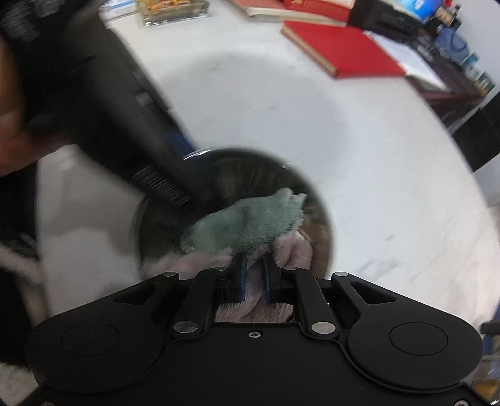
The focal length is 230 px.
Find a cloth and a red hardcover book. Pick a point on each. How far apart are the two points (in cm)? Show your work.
Cloth: pixel (254, 221), depth ≈ 13.5 cm
Red hardcover book: pixel (342, 51), depth ≈ 35.0 cm
Gap in the image plane ≈ 35.0 cm
Depth gap = 35.0 − 13.5 = 21.5 cm
Total distance = √(gap in the image plane² + depth gap²) = √(35.0² + 21.5²) = 41.1 cm
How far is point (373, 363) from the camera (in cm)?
4.0
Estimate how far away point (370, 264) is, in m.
0.217
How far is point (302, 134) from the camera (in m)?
0.266
